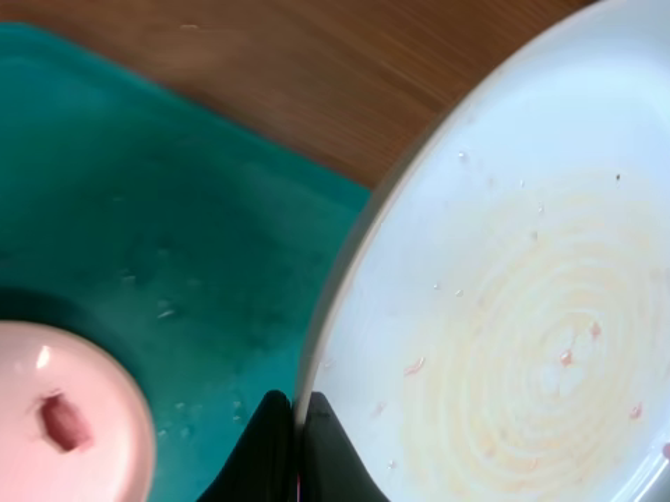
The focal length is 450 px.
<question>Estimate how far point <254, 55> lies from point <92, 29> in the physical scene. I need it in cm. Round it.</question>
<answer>Around 10 centimetres</answer>
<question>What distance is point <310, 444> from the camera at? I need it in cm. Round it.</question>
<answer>Around 7 centimetres</answer>
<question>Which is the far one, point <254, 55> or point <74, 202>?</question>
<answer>Point <254, 55></answer>
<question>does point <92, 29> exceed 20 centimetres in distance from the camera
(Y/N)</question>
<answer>Y</answer>
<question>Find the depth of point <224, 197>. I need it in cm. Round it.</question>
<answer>Around 31 centimetres</answer>
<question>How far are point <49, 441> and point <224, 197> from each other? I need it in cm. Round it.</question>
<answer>Around 20 centimetres</answer>
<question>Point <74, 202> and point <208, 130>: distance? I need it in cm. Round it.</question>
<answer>Around 10 centimetres</answer>
